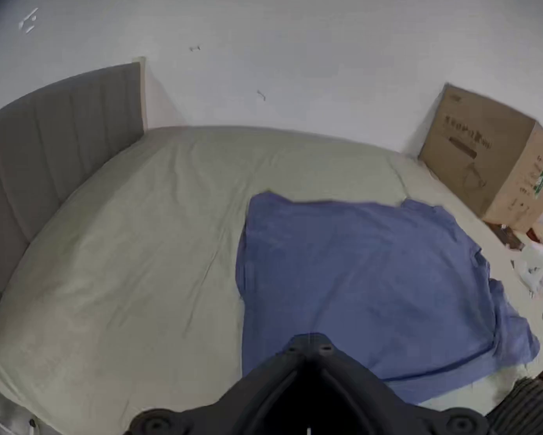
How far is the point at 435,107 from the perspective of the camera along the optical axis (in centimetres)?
90.4

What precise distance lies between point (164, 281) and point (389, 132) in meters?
1.201

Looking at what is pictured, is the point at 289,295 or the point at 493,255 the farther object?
the point at 493,255

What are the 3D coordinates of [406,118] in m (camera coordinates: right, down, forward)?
(0.690, -0.555, 0.973)

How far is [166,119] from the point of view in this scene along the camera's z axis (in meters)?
1.011

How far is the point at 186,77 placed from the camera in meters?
0.891

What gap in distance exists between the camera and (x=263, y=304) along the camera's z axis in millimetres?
310

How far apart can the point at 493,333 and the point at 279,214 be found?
1.714ft

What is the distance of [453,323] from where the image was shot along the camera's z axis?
0.275m

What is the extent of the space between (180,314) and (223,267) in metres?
0.108

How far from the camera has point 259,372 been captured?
0.073 metres

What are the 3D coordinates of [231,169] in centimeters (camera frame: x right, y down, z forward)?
(-11.8, -14.1, 64.5)

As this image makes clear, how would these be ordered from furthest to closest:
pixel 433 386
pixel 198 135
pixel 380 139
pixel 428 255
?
pixel 380 139, pixel 198 135, pixel 428 255, pixel 433 386

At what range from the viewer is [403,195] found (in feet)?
2.106

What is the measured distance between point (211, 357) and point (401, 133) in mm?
1279

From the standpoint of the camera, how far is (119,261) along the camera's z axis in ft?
1.147

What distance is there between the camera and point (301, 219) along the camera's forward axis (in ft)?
1.542

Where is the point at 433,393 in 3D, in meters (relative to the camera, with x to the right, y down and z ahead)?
(0.220, 0.245, 0.184)

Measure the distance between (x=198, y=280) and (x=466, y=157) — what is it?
3.643ft

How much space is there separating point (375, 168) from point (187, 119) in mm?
908

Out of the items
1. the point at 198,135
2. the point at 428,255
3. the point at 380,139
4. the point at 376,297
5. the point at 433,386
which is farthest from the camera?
the point at 380,139

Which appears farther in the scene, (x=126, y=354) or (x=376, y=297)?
(x=376, y=297)

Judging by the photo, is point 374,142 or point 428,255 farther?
point 374,142
